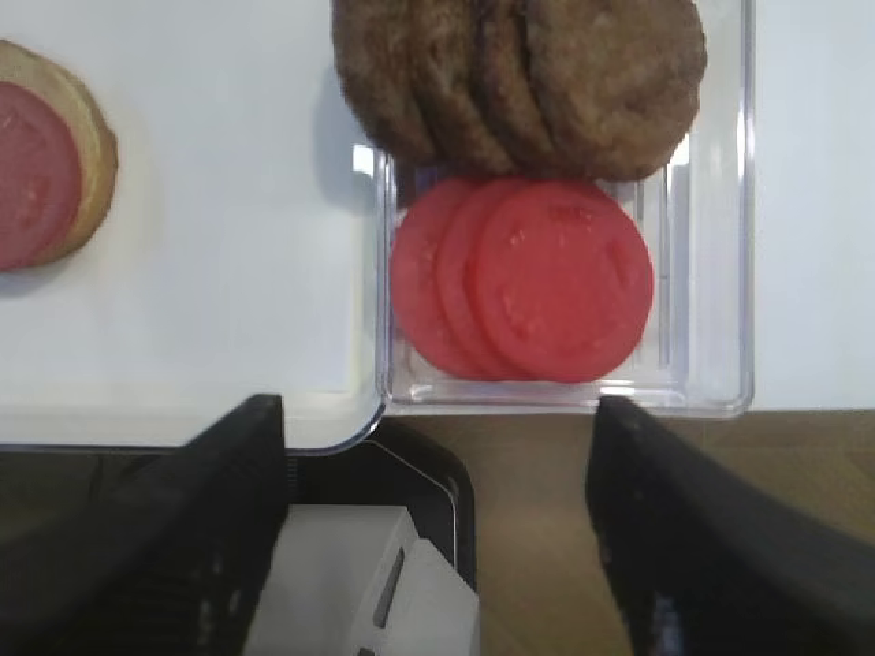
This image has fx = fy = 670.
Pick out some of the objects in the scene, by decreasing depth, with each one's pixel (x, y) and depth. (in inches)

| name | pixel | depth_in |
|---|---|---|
| white cutting board | [233, 258] | 11.4 |
| clear plastic tray | [695, 356] | 11.1 |
| red tomato slice | [40, 164] | 10.6 |
| red tomato slice | [563, 279] | 9.9 |
| red tomato slice | [454, 256] | 9.4 |
| brown burger patty | [615, 84] | 9.3 |
| red tomato slice | [419, 313] | 9.3 |
| brown burger patty | [506, 93] | 8.8 |
| brown burger patty | [442, 32] | 8.8 |
| brown burger patty | [371, 38] | 8.2 |

